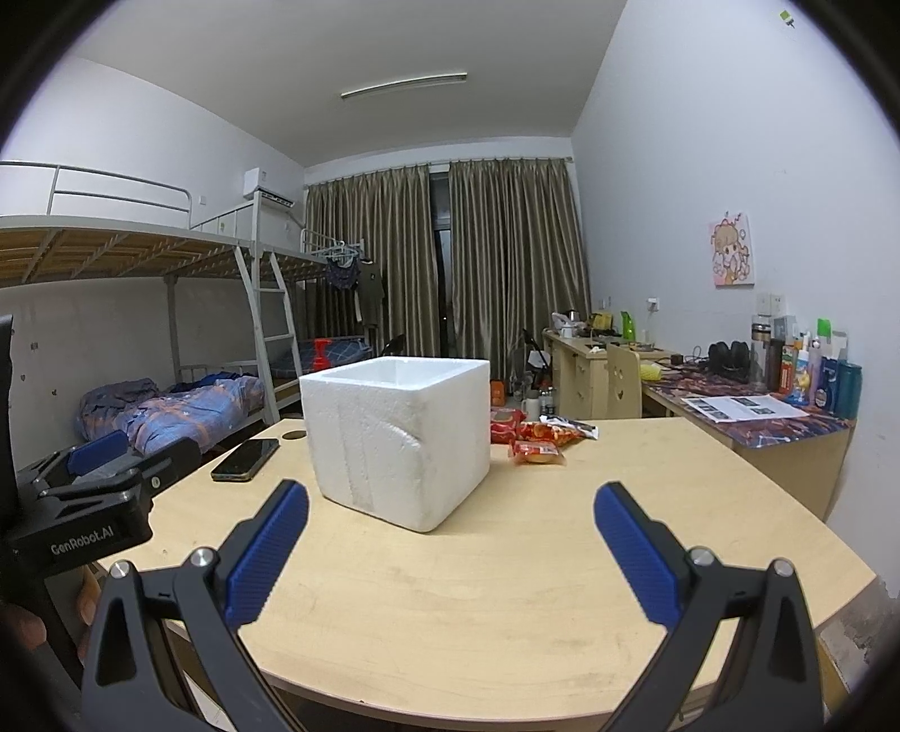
Which lies at a shorter distance from the camera: the foam box at (399, 440) or the table at (506, 590)? Tell me briefly.
The table is the nearer one.
Would you mind estimating how wide the foam box at (399, 440) is? (Unit: mm) Tell me briefly.
Looks like 232 millimeters.
